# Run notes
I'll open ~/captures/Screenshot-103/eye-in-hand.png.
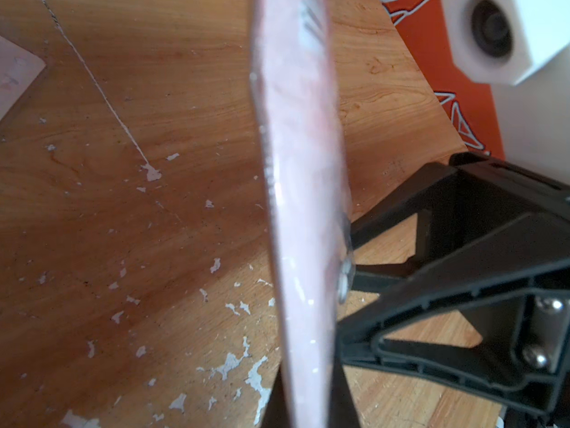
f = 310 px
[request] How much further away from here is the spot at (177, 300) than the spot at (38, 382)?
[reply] roughly 44 millimeters
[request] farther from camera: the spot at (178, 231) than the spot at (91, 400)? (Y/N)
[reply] Y
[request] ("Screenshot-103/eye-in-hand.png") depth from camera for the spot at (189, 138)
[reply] roughly 251 millimeters
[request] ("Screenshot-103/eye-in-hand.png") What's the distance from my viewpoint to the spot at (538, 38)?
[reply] roughly 80 millimeters
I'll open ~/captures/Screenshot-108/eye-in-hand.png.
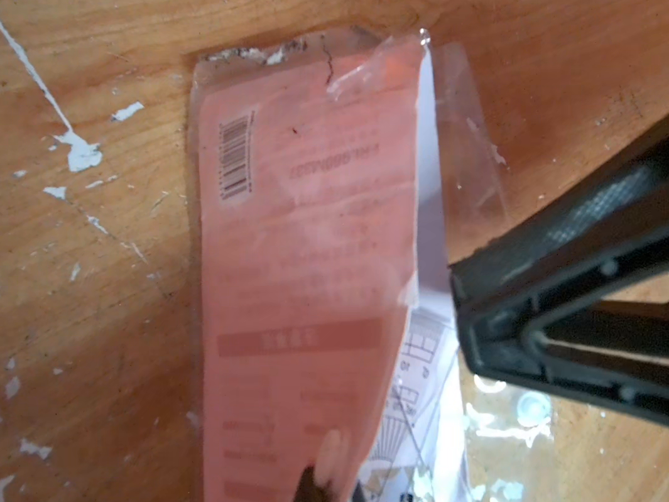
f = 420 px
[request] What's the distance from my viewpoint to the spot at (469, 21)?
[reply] roughly 224 millimeters
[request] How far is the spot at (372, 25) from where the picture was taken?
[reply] roughly 197 millimeters
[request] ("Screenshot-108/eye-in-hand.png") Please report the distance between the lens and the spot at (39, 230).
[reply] roughly 125 millimeters
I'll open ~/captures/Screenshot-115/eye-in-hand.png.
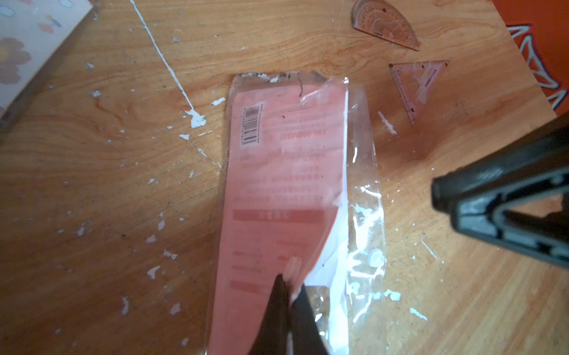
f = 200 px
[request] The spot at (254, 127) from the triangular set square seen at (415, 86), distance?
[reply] roughly 201 millimeters
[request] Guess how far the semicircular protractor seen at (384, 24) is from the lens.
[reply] roughly 234 millimeters
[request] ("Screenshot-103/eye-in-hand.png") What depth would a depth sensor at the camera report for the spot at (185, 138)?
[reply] roughly 250 millimeters
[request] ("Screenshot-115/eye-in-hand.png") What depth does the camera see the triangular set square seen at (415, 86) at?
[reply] roughly 226 millimeters
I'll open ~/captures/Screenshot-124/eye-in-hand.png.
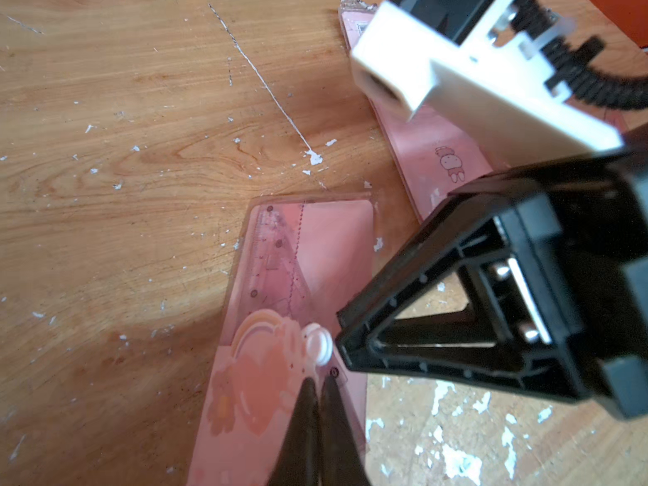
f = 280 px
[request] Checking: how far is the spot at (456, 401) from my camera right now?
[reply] roughly 166 millimeters
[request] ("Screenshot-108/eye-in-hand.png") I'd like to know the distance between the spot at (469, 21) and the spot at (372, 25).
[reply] roughly 63 millimeters
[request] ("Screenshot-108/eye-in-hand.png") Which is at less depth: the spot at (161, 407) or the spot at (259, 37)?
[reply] the spot at (161, 407)
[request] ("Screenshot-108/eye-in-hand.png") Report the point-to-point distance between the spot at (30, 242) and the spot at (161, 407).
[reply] roughly 60 millimeters
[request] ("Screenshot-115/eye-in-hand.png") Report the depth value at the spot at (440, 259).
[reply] roughly 181 millimeters
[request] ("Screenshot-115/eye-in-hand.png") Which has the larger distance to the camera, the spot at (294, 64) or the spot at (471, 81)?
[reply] the spot at (471, 81)
